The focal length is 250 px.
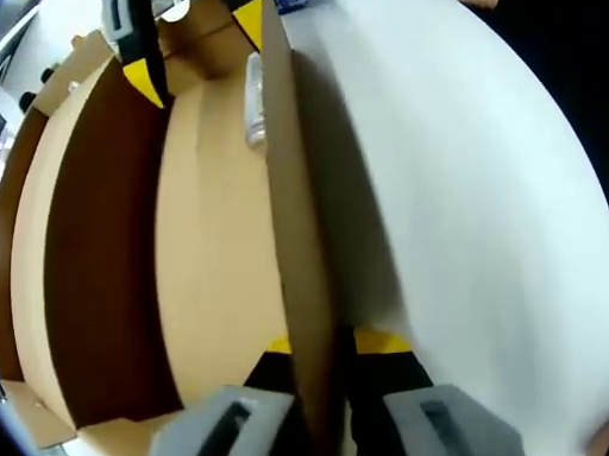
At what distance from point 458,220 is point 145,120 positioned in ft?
0.929

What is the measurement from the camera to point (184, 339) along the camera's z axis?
154mm

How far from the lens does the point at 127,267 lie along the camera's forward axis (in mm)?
168

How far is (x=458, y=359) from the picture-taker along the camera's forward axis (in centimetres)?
10.6

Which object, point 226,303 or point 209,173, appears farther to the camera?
point 209,173

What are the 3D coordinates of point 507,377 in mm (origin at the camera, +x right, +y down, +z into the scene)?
(116, 92, 92)

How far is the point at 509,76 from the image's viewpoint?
0.433ft

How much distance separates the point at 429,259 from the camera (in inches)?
4.89

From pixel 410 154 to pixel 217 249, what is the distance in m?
0.140

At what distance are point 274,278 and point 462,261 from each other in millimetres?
109

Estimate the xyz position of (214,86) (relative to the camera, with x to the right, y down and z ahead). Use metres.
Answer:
(-0.092, -0.137, 0.207)

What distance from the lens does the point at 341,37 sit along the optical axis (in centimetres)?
18.5

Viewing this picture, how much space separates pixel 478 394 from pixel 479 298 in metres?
0.062

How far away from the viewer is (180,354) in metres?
0.152

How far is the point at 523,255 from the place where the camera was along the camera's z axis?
0.107 meters

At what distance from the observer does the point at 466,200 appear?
0.125 metres

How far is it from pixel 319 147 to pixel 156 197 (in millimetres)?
147

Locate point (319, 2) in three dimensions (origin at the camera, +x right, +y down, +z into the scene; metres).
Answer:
(0.008, -0.276, 0.216)

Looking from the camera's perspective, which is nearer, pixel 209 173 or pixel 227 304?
pixel 227 304

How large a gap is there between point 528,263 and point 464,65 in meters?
0.166

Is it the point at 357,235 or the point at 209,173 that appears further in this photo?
the point at 209,173
